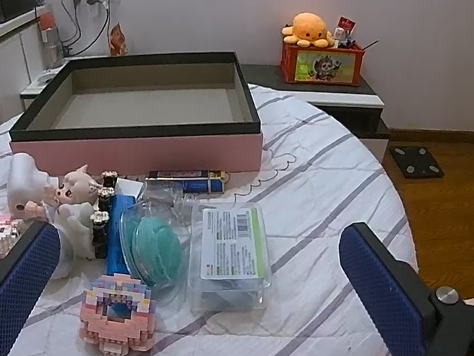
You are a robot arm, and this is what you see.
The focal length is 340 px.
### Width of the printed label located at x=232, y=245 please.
I'd say 4.6 centimetres.

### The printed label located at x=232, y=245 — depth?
I'd say 23.9 centimetres.

